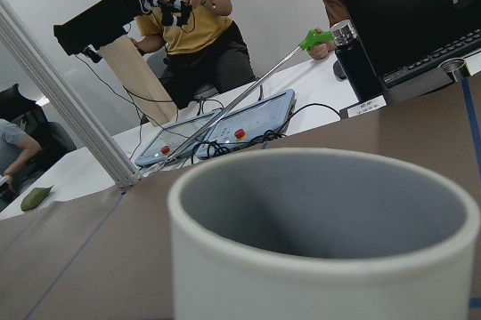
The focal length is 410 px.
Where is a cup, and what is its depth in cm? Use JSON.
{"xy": [287, 233], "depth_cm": 15.7}
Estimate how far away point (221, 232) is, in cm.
14.3
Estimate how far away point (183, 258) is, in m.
0.103
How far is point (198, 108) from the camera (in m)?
1.686
